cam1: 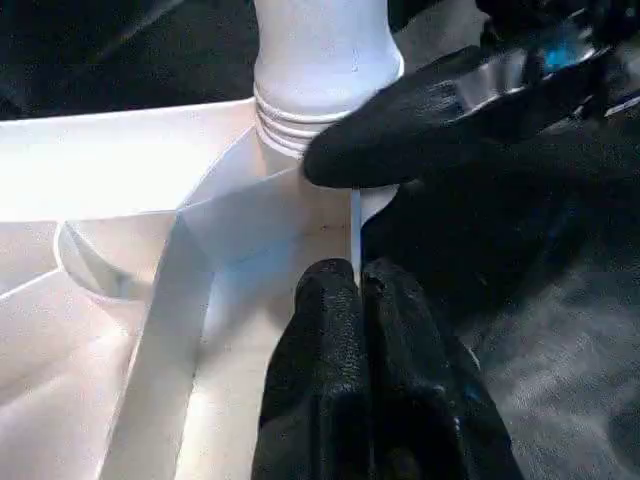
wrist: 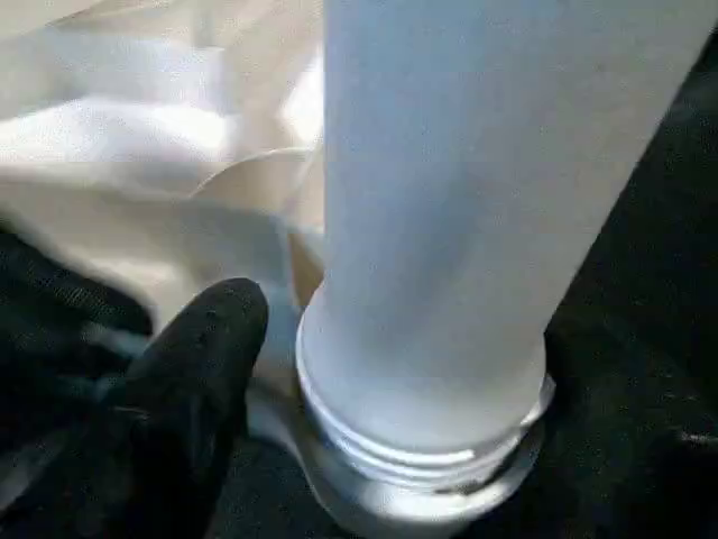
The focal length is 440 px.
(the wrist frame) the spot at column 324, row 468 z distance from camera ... 83 millimeters.
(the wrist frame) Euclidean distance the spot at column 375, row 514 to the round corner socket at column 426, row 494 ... 10 millimeters.
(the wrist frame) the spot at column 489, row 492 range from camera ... 79 millimeters.
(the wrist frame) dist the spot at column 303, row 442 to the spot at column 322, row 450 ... 4 millimeters.
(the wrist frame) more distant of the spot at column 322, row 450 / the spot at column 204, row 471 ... The spot at column 322, row 450.
